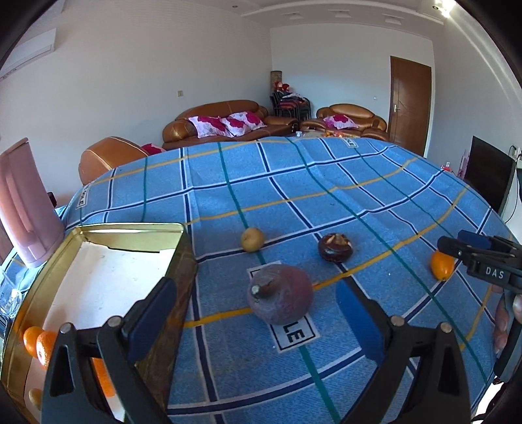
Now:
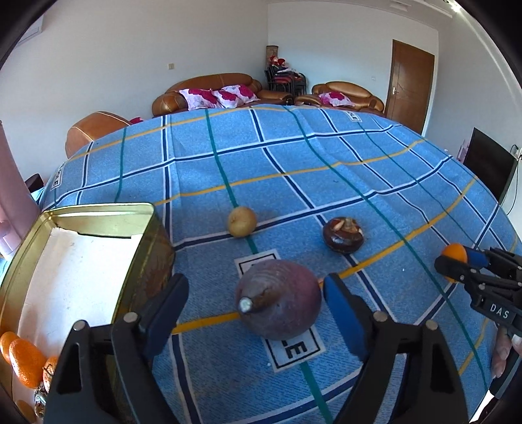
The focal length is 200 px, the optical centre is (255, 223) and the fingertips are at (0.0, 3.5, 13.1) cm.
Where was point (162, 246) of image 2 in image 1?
[189, 259]
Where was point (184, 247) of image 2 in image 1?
[205, 260]
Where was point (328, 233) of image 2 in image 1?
[322, 246]
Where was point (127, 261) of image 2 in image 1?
[160, 271]
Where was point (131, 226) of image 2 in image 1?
[161, 243]
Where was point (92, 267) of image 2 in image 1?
[124, 275]
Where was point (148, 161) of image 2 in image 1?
[169, 188]
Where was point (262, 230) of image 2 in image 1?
[269, 246]
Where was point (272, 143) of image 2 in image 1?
[277, 173]
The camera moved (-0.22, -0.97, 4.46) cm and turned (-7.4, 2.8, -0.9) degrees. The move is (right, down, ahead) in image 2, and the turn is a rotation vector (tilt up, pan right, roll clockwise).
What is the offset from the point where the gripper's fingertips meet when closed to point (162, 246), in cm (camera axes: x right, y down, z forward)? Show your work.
Match in image 1: (189, 259)
Lens distortion: too large to triangulate
Depth ~ 14.3 cm
Right of the camera ~ -7.2 cm
Down from the camera ~ 1.8 cm
From the fingertips = (right, down, depth) - fingertips = (-7.2, 1.8, 14.3) - (0.0, 3.5, 13.1) = (-7.2, -1.7, 1.2) cm
If I closed now, would that point be between the fingertips? no
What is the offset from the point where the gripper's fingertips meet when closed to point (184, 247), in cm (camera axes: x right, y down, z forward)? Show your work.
Match in image 1: (205, 260)
Lens distortion: small
Corrected for the turn = (205, 260) rotated by (7.4, -2.8, 0.9) degrees = (195, 233)
Disparity in y = 233 - 247 = -14 px
Pixels from centre = 233 - 223 = 10 px
Depth = (focal length * move down - pixels from centre * move ahead) / disparity = (200 * (-0.97) - 10 * 4.46) / (-14) = (-194 - 44.6) / (-14) = -238.6 / (-14) = 17.0 cm
Right of the camera ~ -6.3 cm
Down from the camera ~ 2.2 cm
From the fingertips = (right, down, depth) - fingertips = (-6.3, 2.2, 17.0) - (0.0, 3.5, 13.1) = (-6.3, -1.3, 3.9) cm
If I closed now, would that point be between the fingertips? no
